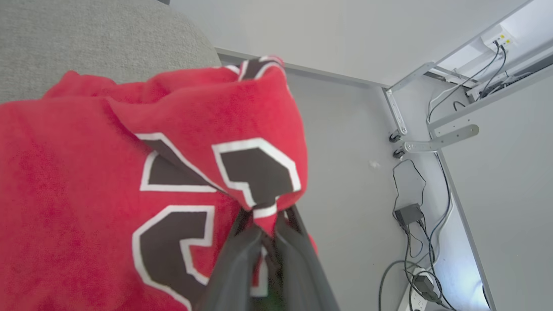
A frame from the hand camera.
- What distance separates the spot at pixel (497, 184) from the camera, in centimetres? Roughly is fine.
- Roughly 65 centimetres.
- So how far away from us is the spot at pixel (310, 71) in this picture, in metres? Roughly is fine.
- I'd say 0.84 metres.
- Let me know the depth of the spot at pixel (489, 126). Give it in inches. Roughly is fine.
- The depth is 27 inches.
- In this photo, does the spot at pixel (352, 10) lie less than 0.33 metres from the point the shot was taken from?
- No.
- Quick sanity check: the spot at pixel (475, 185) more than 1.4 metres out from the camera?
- No.
